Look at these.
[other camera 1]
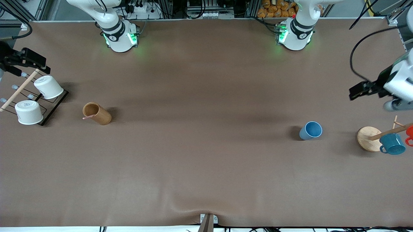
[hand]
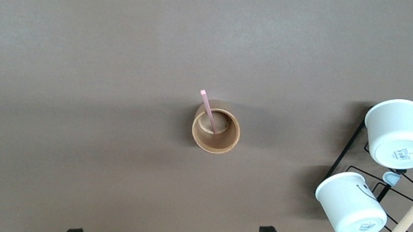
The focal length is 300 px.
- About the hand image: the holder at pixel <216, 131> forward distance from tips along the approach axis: 17 inches
